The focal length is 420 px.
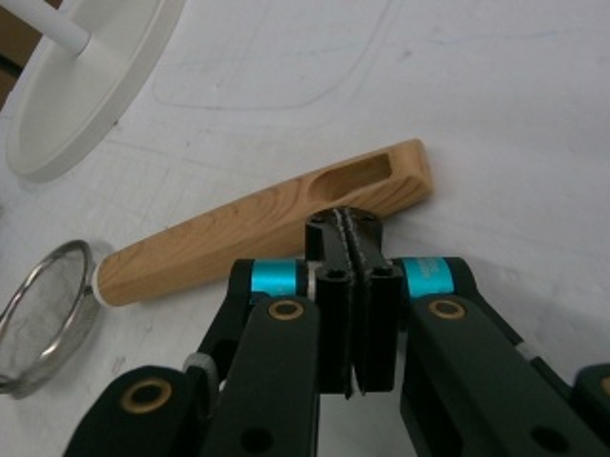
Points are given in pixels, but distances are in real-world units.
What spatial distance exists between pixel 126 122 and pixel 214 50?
0.227 feet

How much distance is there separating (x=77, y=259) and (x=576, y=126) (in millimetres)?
201

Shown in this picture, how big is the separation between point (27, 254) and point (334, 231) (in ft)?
0.782

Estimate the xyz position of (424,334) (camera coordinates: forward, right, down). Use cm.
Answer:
(6.4, 1.8, 1.6)

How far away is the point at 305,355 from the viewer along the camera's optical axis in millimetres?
57

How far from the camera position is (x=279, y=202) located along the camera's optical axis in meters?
0.101

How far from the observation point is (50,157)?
0.254 m

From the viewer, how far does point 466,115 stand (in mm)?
105

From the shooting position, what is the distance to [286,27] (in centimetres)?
16.8

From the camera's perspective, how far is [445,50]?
0.382ft

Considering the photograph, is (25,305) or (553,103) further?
(25,305)

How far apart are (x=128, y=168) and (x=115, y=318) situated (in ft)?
0.263

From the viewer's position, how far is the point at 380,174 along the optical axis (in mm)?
96

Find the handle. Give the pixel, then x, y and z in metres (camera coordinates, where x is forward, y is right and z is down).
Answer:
[265, 229], at (0.100, -0.009, 0.000)

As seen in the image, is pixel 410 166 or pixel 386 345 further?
pixel 410 166

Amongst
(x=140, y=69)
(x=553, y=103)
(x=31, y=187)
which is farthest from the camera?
(x=31, y=187)

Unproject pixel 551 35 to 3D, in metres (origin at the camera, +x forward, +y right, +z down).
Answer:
(0.099, 0.059, -0.046)

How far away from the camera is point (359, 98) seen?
0.130m
